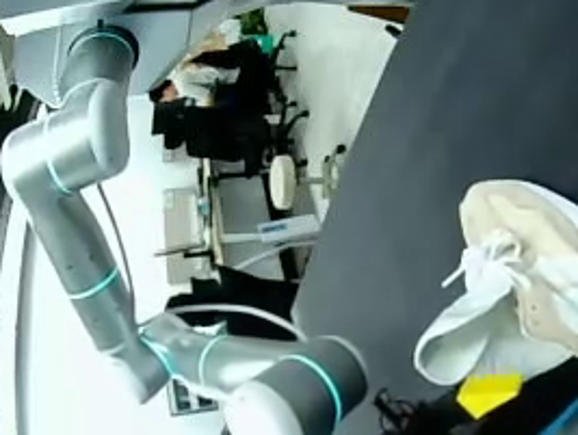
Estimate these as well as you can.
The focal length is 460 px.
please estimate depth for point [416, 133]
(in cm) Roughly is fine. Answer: 58 centimetres.
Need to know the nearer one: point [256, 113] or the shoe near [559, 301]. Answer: The shoe near [559, 301].
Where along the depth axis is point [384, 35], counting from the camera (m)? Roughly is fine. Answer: 2.33 metres.
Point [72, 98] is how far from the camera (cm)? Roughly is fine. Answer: 60 centimetres.
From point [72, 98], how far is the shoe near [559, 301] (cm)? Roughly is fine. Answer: 64 centimetres.
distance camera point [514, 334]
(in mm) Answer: 279 millimetres.
